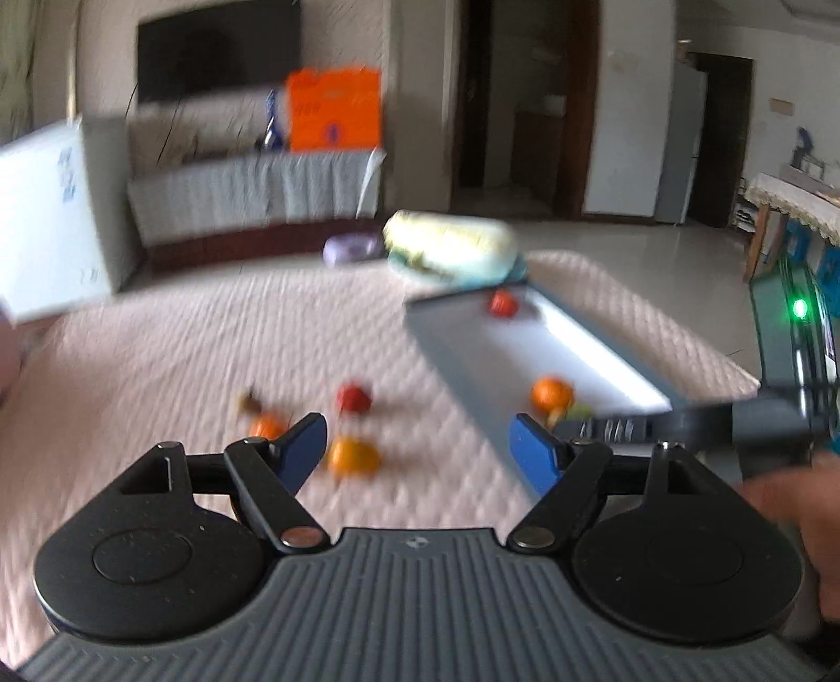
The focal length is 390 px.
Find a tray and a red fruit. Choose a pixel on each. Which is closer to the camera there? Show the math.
Tray: at (491, 361), depth ~ 40.6 cm
Red fruit: at (354, 398), depth ~ 32.4 cm
Compare the depths: 32.4 < 40.6
Closer: red fruit
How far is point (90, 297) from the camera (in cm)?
137.0
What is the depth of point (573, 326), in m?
0.428
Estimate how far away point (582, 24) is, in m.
1.891
